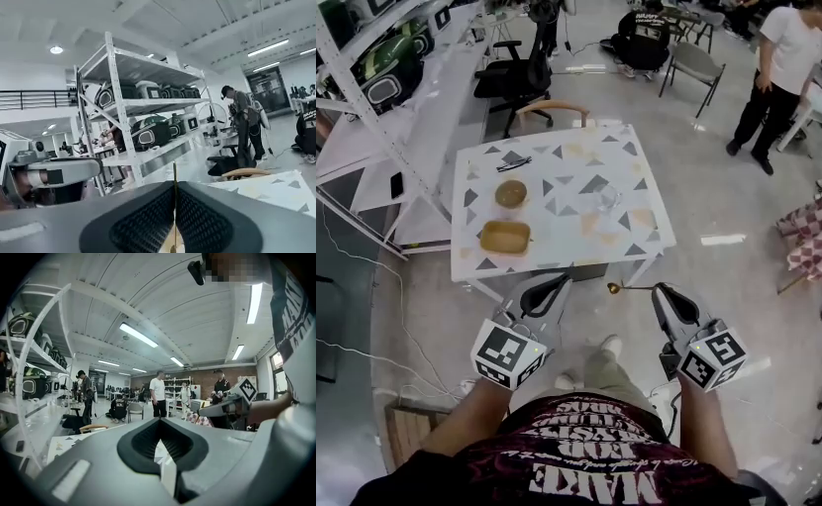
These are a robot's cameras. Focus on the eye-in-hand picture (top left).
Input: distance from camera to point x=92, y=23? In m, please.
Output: 1.584
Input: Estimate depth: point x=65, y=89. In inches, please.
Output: 247.2
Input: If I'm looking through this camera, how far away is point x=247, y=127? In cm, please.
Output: 155.0
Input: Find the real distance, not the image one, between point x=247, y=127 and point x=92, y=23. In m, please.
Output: 2.314
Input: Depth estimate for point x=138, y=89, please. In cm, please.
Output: 139.3
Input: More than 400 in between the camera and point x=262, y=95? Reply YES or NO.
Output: NO
